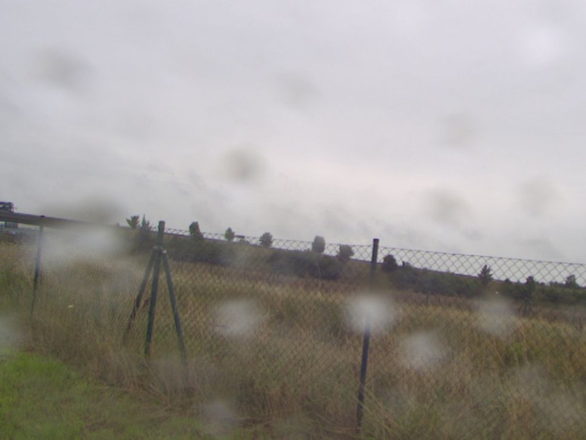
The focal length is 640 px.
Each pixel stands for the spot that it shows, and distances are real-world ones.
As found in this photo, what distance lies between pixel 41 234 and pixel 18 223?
1.43 m

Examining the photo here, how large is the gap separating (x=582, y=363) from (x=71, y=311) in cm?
2519

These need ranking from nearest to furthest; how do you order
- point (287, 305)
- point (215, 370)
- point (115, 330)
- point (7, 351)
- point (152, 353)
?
point (215, 370) < point (152, 353) < point (115, 330) < point (7, 351) < point (287, 305)

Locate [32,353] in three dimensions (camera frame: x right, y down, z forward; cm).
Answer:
(-341, 170, 866)

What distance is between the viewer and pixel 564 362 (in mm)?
27525

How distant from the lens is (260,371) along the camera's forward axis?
601cm

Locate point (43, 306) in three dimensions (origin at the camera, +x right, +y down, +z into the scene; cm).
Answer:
(-353, 120, 941)

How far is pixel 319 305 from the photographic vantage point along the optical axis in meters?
32.3

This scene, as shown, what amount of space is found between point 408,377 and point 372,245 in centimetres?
154

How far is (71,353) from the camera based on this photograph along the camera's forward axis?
26.6ft

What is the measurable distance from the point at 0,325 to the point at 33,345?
1573 mm

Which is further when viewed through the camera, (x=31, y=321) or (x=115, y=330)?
(x=31, y=321)

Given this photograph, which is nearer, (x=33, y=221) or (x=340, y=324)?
(x=33, y=221)

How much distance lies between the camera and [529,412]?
525 centimetres

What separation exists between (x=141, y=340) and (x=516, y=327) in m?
26.8

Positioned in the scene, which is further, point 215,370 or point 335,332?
point 335,332

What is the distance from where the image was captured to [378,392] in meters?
6.62

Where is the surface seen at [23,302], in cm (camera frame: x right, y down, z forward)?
(-396, 119, 981)

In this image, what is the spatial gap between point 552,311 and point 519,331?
720 cm

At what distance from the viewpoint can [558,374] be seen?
27004mm

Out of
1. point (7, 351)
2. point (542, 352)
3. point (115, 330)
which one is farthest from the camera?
point (542, 352)

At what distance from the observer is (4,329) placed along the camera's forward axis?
9.46 m

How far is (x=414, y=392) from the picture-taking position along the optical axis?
5938 mm
